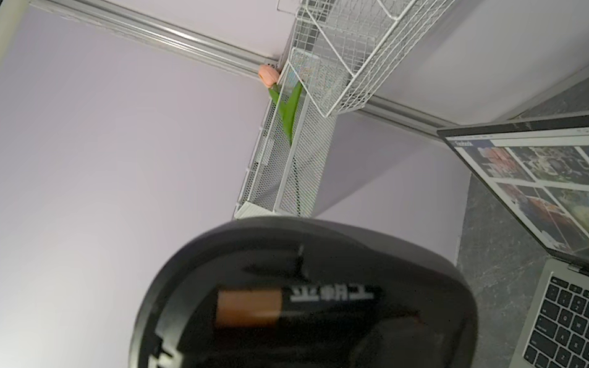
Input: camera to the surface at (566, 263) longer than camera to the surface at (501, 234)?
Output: no
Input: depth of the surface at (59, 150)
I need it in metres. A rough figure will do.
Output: approximately 0.75 m
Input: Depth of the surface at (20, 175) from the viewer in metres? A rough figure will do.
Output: approximately 0.72 m
